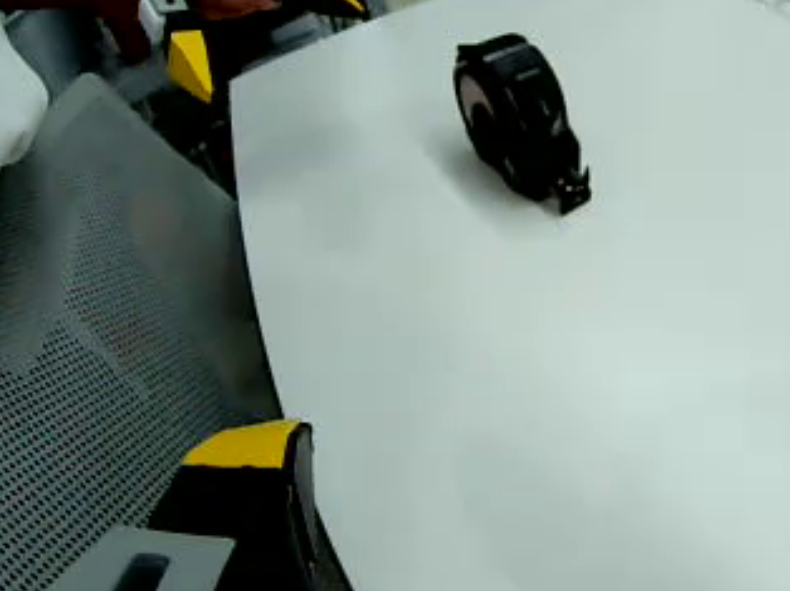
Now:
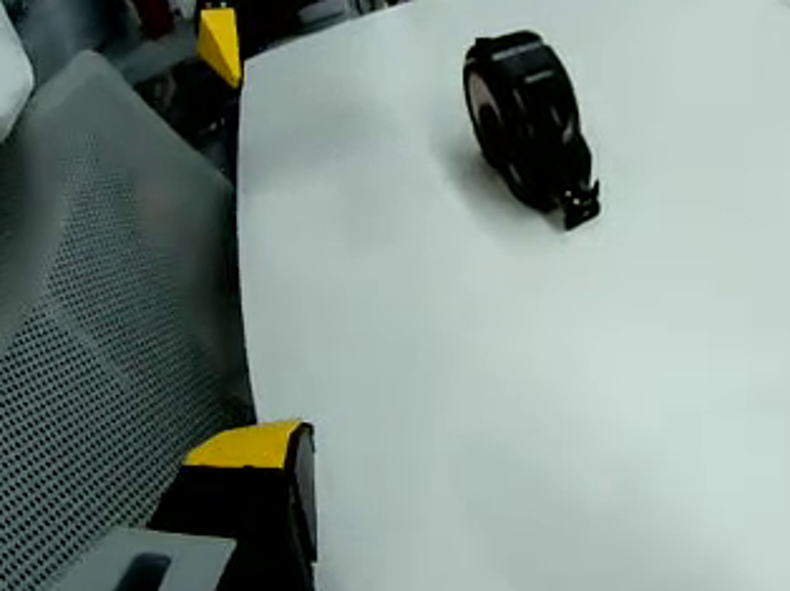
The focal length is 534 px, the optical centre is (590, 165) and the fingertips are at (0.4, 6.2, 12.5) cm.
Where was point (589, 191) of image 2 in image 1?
[580, 178]
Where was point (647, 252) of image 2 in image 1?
[638, 245]
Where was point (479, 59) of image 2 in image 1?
[470, 61]
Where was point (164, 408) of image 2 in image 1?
[184, 417]
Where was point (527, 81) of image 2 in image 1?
[517, 79]
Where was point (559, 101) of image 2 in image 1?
[548, 96]
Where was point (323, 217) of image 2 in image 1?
[320, 219]
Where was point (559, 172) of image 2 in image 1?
[551, 161]
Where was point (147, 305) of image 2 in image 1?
[161, 316]
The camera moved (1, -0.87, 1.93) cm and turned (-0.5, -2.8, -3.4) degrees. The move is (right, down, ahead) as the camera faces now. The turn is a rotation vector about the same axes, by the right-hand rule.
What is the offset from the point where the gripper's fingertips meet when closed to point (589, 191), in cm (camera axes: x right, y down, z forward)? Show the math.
Same point in image 1: (580, 178)
Lens distortion: small
Without the rotation = (580, 178) rotated by (0.5, 2.8, 3.4) degrees = (605, 174)
Disparity in y = 174 - 191 = -17 px
Pixels from centre = 174 - 165 = 9 px
Depth = (focal length * move down - pixels from centre * move ahead) / disparity = (534 * (-0.87) - 9 * 1.93) / (-17) = (-464.58 - 17.37) / (-17) = -481.95 / (-17) = 28.3 cm
Right of the camera = (x - centre x) * depth / focal length = (589 - 590) * 28.3 / 534 = -0.1 cm
Down from the camera = (y - centre y) * depth / focal length = (191 - 165) * 28.3 / 534 = 1.4 cm
Offset = (right, down, depth) - fingertips = (-0.1, 1.4, 28.3) - (0.4, 6.2, 12.5) = (-0.5, -4.8, 15.8) cm
Between the fingers? no
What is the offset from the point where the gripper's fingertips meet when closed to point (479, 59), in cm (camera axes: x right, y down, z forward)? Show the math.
Same point in image 1: (470, 61)
Lens distortion: small
Without the rotation = (470, 61) rotated by (0.5, 2.8, 3.4) degrees = (503, 51)
Disparity in x = 503 - 479 = 24 px
Pixels from centre = 503 - 590 = -87 px
Depth = (focal length * move right - pixels from centre * move ahead) / disparity = (534 * 1 - (-87) * 1.93) / 24 = (534 - (-167.91)) / 24 = 701.91 / 24 = 29.2 cm
Right of the camera ≈ -6.3 cm
Down from the camera ≈ -6.0 cm
Offset = (right, down, depth) - fingertips = (-6.3, -6.0, 29.2) - (0.4, 6.2, 12.5) = (-6.7, -12.2, 16.7) cm
Between the fingers? no
